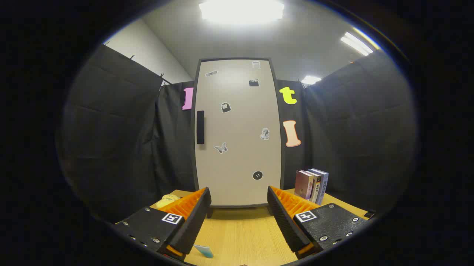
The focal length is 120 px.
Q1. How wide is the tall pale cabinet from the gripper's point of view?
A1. 13.3 in

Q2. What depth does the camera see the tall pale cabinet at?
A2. 18.2 in

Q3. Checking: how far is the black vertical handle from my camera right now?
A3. 17.6 in

